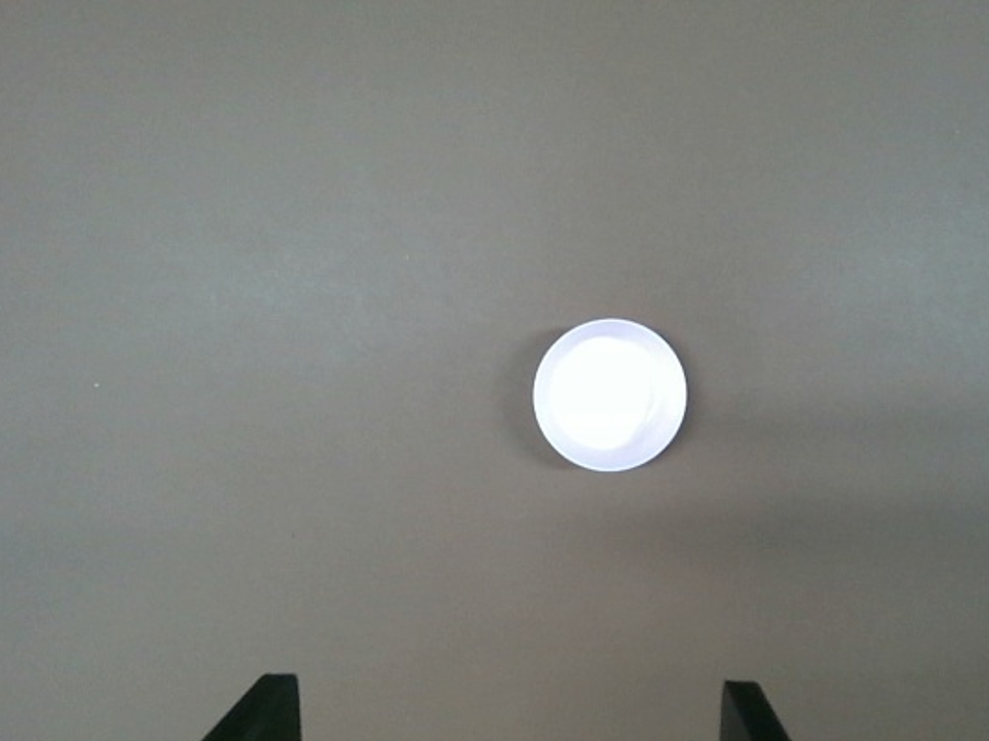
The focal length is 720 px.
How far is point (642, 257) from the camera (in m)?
0.59
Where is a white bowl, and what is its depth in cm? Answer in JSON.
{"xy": [609, 394], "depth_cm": 60.1}
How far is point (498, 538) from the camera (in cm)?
61.5
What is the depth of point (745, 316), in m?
0.59
